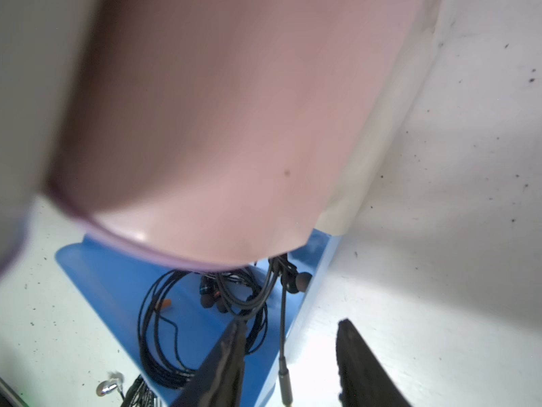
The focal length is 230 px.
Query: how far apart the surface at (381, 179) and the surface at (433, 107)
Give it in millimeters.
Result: 53 mm
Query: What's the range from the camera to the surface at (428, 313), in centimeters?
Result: 13.3 cm
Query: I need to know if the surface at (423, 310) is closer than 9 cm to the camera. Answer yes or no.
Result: no
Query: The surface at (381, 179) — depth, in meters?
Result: 0.151 m
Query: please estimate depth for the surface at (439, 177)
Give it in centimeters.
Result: 13.6 cm
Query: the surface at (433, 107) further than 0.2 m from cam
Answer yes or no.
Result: no
